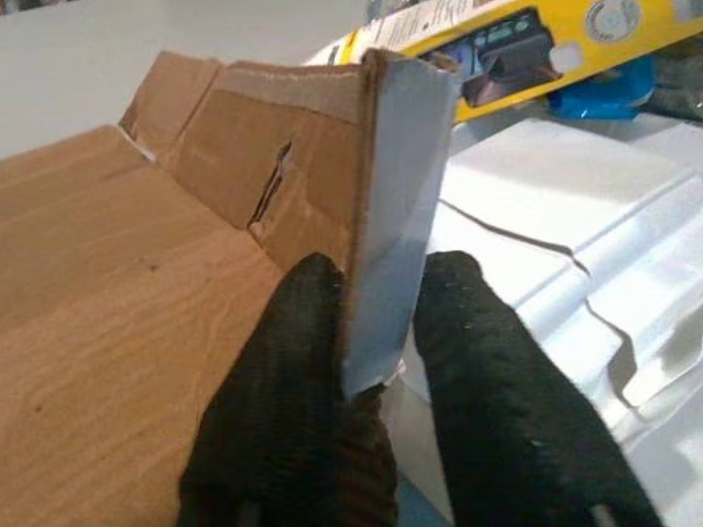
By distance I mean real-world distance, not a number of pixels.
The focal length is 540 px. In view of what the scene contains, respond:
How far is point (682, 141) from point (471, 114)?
6.6 cm

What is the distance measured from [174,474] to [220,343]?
0.028 meters

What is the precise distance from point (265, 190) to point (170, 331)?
50mm

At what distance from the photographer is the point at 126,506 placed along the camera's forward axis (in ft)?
0.286

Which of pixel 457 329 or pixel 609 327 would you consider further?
pixel 609 327

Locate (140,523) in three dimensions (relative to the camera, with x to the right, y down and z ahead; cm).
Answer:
(-3.3, 4.1, 8.4)

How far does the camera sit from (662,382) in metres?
0.118

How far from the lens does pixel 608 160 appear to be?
15.7 centimetres

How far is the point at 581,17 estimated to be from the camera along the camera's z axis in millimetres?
155

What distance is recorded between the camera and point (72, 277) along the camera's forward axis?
143 mm

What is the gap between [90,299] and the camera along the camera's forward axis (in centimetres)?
13.1

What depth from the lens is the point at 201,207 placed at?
16.8 centimetres

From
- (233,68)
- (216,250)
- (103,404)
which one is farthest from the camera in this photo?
(233,68)

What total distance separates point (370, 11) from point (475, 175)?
169 millimetres

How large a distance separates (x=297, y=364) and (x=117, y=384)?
57 millimetres

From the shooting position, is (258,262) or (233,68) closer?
(258,262)

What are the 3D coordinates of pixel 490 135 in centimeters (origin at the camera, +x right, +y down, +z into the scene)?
(4.6, -4.2, 17.7)

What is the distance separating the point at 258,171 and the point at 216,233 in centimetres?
2.2

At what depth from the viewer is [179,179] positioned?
0.194 metres

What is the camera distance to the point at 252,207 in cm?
14.9

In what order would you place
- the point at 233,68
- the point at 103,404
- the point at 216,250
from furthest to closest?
the point at 233,68 > the point at 216,250 > the point at 103,404

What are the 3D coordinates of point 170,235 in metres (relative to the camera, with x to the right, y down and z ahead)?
(-0.052, -0.008, 0.152)

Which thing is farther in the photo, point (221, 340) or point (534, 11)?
point (534, 11)
